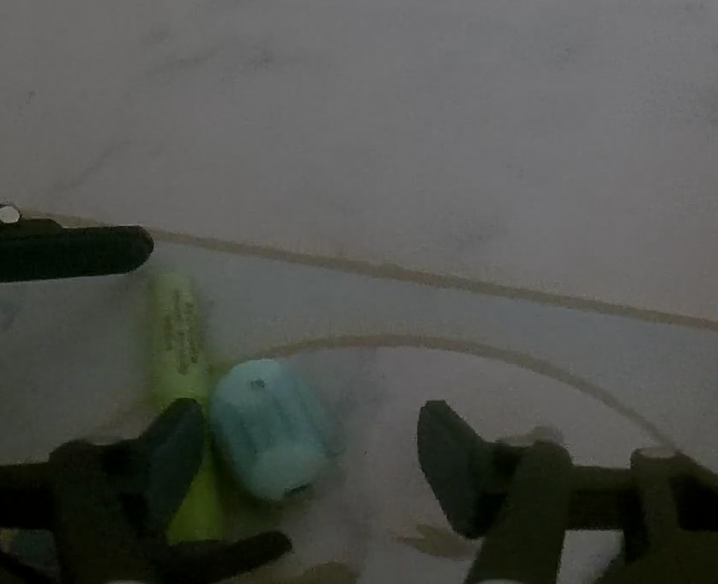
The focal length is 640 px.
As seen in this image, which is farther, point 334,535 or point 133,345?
point 133,345

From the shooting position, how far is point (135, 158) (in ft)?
0.749

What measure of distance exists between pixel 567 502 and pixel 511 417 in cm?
9.4

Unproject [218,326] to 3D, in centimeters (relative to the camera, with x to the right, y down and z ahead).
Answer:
(-4.3, 1.1, 19.0)

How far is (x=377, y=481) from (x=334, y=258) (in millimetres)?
71

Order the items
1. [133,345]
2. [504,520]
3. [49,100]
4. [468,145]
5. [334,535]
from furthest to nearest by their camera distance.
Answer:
1. [49,100]
2. [468,145]
3. [133,345]
4. [334,535]
5. [504,520]

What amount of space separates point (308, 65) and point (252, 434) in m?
0.152

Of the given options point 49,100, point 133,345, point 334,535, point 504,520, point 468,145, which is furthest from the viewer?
point 49,100

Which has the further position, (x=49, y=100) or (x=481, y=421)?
(x=49, y=100)

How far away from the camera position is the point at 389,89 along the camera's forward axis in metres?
0.231

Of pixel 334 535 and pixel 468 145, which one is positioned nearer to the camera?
pixel 334 535

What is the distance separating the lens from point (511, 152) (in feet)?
0.704

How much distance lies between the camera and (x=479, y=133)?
0.219 metres

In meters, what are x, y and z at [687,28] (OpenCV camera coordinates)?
(0.146, -0.113, 0.236)

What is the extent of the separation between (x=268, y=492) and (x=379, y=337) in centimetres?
5.8

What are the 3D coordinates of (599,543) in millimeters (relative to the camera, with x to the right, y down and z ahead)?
(62, 65, 147)

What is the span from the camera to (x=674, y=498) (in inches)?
3.18

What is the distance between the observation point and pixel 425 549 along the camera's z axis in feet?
0.513

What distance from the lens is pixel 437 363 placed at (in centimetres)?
18.2

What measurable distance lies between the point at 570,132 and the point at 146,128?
0.529 ft

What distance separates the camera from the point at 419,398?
0.581ft

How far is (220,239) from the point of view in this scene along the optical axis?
0.208m

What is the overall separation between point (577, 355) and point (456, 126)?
0.093 meters
